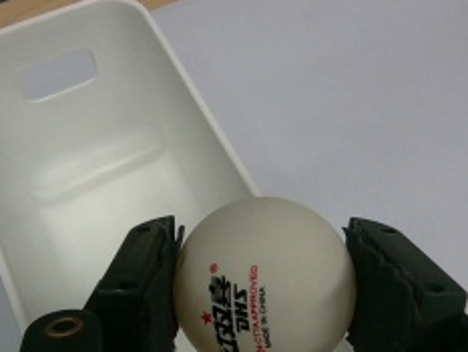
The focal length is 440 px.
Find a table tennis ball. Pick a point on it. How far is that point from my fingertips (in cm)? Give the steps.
Where the fingertips would meet: pixel (258, 268), depth ≈ 11.4 cm
Table tennis ball: pixel (264, 276), depth ≈ 8.2 cm
Forward = object depth − fingertip depth = 8.2 − 11.4 = -3.2 cm
Right of the fingertips ≈ -0.1 cm
Down from the fingertips ≈ -0.1 cm
Straight-line distance = √(forward² + right² + down²) = √((-3.2)² + (-0.1)² + (-0.1)²) = 3.2 cm
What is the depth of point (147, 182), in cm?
27.3
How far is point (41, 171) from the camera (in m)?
0.265
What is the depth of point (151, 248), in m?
0.091
